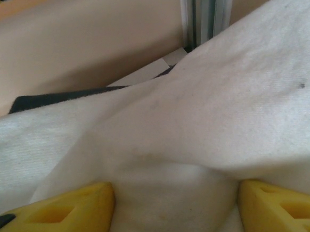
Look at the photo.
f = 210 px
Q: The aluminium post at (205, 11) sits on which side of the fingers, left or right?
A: right
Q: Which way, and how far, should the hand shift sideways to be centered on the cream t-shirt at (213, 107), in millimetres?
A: right by 16
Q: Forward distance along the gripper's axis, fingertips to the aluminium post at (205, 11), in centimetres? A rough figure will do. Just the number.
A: 18
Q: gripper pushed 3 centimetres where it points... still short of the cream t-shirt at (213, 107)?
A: nope
